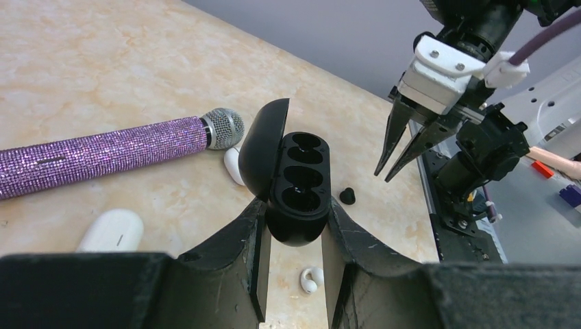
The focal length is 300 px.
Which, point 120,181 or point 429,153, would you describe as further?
point 429,153

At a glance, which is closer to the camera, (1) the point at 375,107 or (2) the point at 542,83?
(2) the point at 542,83

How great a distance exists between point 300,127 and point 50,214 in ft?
1.093

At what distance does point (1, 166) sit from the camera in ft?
0.729

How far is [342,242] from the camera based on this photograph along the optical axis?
0.311ft

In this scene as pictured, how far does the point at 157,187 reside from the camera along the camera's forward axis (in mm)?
303

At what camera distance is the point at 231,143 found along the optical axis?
14.00 inches

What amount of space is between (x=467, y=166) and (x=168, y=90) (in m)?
0.467

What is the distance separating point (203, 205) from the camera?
0.310m

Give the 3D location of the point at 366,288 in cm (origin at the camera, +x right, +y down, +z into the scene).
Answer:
(1.6, 2.8, 6.7)

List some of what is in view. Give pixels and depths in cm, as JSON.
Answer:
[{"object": "black charging case", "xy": [302, 172], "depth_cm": 12.6}, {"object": "purple glitter microphone", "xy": [103, 154], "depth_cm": 26.6}, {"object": "white oval case", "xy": [113, 232], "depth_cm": 23.3}, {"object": "black earbud", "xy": [347, 195], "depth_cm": 39.9}]

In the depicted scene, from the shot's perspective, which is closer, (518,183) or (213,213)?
(213,213)

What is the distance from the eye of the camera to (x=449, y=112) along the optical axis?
24.9 centimetres

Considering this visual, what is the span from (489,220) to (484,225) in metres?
0.028

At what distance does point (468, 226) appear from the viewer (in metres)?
0.463

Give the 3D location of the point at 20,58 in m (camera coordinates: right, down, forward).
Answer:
(-0.325, -0.125, 0.347)

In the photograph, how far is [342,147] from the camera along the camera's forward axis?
0.488 meters

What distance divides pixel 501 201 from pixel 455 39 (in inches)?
17.25
